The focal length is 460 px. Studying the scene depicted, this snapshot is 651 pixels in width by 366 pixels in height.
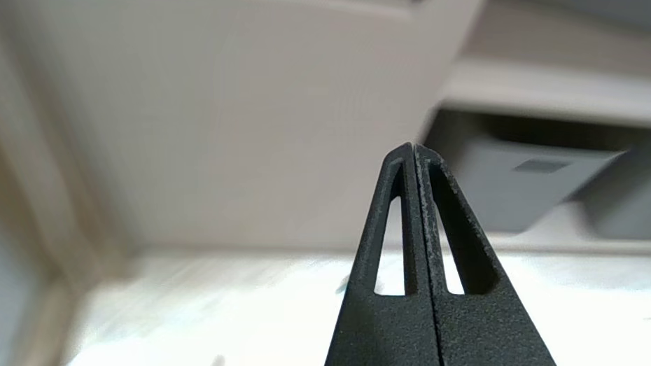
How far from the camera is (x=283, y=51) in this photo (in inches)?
17.43

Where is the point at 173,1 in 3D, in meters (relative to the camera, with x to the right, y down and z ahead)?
(-0.125, -0.151, 0.393)

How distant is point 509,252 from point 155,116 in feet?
2.386

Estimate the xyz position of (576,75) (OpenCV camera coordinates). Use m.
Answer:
(0.337, -0.145, 0.584)

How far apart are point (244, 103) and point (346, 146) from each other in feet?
0.452

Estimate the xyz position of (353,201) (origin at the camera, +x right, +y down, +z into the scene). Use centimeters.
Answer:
(4.3, 2.8, 69.2)

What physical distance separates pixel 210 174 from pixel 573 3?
22.52 inches

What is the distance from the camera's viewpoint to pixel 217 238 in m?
0.783

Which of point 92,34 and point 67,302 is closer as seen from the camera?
point 92,34

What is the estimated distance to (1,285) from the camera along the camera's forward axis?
23.18 inches

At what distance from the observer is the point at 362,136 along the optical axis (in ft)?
1.828

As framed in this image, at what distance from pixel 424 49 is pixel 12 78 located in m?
0.373

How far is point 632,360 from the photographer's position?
0.833 m

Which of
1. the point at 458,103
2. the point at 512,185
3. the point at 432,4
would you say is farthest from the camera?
the point at 512,185

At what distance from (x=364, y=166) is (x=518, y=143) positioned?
9.99 inches

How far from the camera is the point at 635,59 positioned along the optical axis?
24.52 inches

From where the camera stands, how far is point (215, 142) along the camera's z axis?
559 millimetres

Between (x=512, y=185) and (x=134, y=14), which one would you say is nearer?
(x=134, y=14)

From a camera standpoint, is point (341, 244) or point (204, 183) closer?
point (204, 183)

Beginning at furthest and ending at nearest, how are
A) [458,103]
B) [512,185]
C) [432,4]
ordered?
[512,185]
[458,103]
[432,4]

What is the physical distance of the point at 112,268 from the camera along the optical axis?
753mm

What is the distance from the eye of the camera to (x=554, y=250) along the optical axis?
932 millimetres

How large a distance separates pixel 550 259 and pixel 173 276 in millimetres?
747
